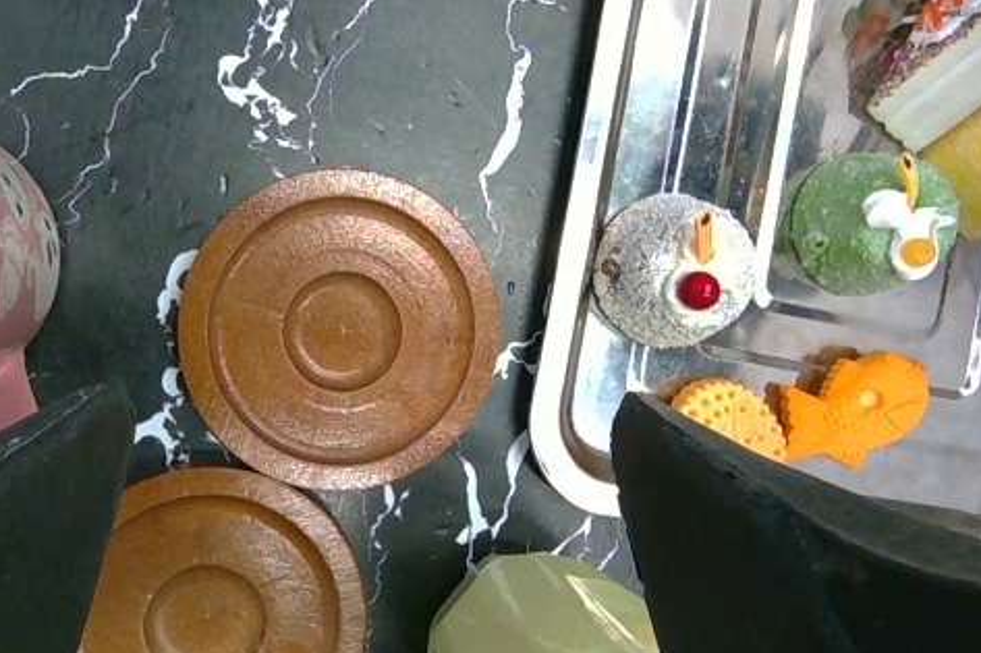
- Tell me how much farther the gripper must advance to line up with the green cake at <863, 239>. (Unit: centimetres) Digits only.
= 12.3
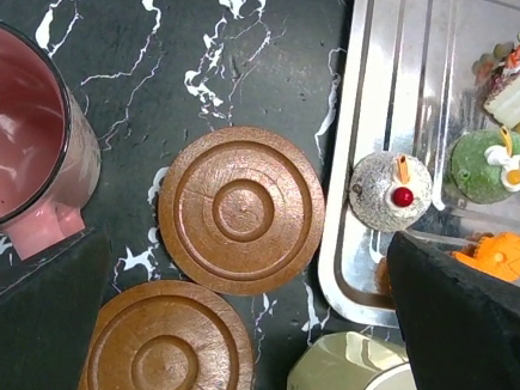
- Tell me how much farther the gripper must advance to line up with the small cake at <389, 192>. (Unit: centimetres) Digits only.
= 10.6
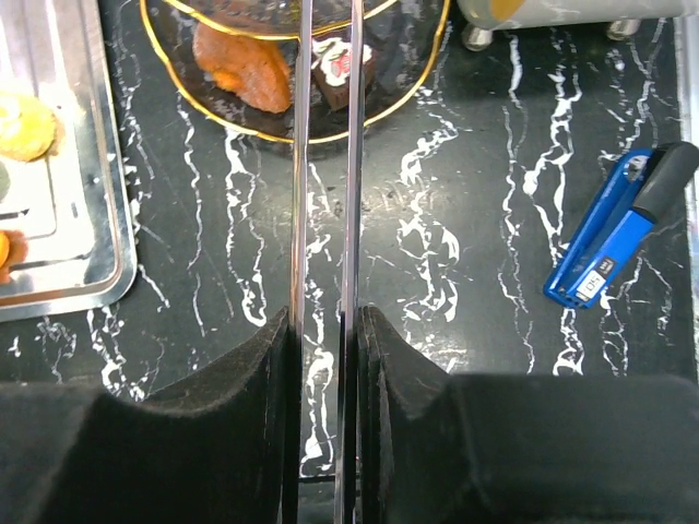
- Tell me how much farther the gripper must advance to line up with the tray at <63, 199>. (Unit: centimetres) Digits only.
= 19.7
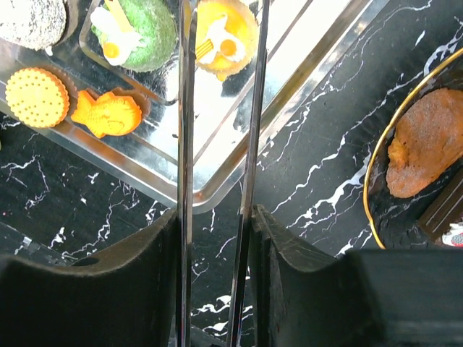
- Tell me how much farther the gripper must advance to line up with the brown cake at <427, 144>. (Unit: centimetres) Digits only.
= 7.6
